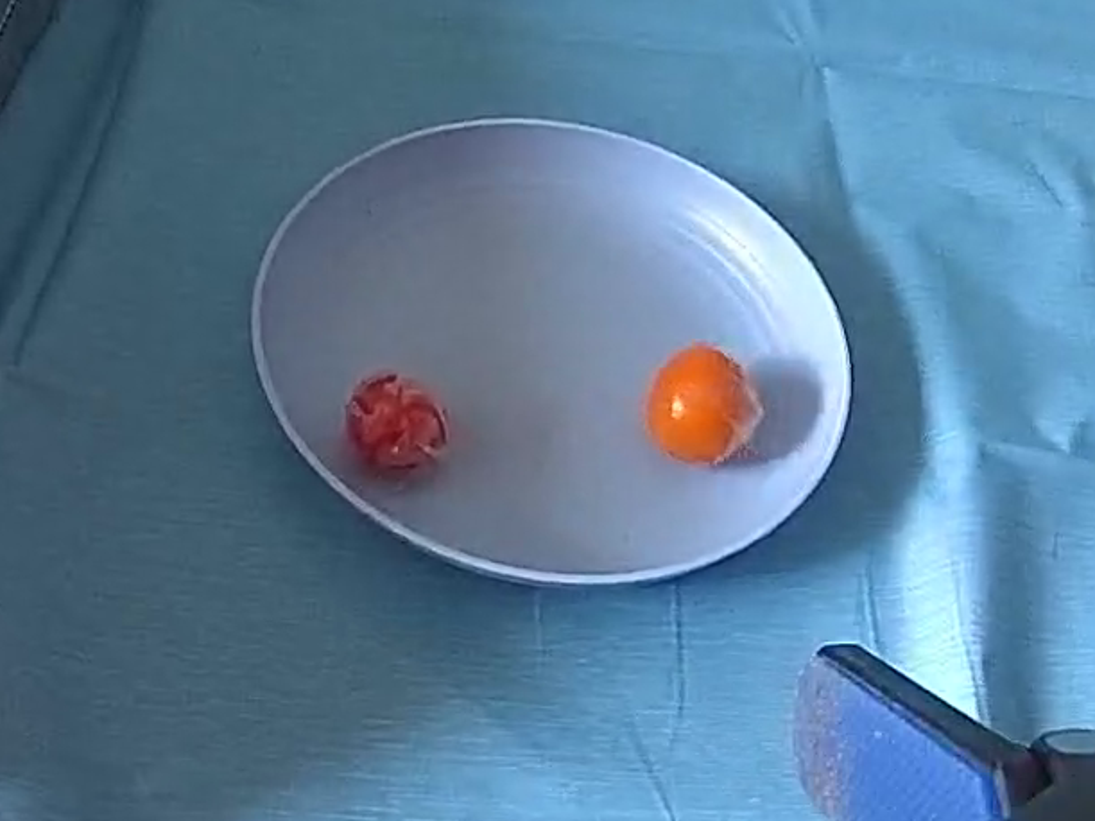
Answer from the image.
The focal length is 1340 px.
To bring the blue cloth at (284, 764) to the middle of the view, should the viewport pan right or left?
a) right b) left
b
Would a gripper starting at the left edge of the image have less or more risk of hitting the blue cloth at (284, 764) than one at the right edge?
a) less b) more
b
